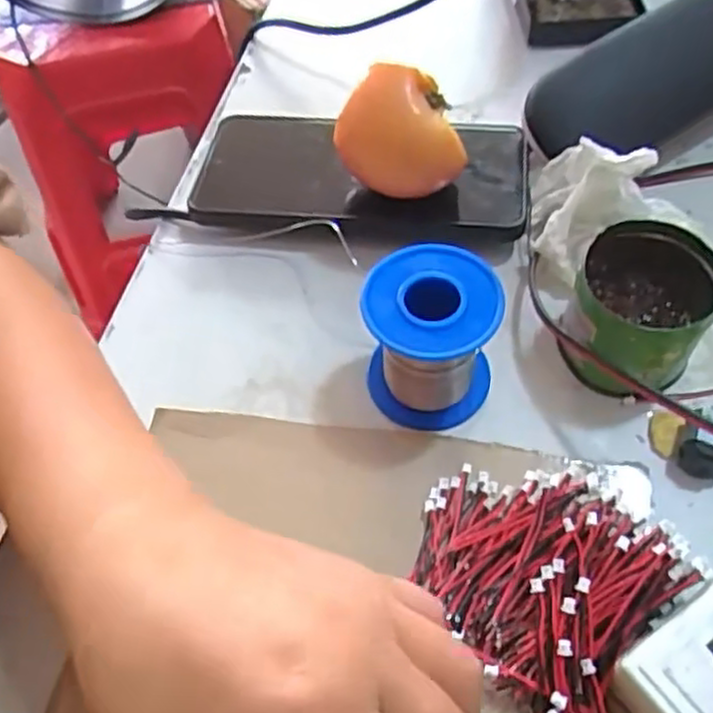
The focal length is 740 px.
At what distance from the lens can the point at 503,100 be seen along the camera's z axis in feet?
1.398

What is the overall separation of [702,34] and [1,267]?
351 mm

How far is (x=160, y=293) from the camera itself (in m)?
0.372

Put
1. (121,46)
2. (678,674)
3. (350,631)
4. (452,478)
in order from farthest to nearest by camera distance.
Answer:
1. (121,46)
2. (452,478)
3. (678,674)
4. (350,631)

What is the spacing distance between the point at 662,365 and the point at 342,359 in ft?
0.450

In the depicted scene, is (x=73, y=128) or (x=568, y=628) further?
(x=73, y=128)

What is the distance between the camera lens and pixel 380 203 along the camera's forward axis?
1.177 ft

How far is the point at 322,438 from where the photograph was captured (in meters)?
0.320

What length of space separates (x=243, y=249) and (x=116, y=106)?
2.430 feet

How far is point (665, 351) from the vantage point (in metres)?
0.293

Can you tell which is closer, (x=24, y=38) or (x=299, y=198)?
(x=299, y=198)

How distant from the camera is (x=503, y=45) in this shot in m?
0.455

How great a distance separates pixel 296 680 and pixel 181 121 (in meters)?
0.964

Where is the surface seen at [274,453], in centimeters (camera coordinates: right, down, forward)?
(-3.5, 4.2, 31.6)

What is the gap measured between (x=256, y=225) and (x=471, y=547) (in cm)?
19.6

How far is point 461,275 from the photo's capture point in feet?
0.955

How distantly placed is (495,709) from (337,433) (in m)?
0.125

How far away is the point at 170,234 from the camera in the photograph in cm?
38.8

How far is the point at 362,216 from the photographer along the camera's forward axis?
0.362 metres

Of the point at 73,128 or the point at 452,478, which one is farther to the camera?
the point at 73,128

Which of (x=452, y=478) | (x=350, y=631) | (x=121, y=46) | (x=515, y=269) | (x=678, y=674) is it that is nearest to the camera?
(x=350, y=631)

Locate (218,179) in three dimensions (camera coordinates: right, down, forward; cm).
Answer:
(-7.2, -9.2, 39.1)

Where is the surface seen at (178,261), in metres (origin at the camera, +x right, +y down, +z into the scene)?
(-0.090, -0.048, 0.380)
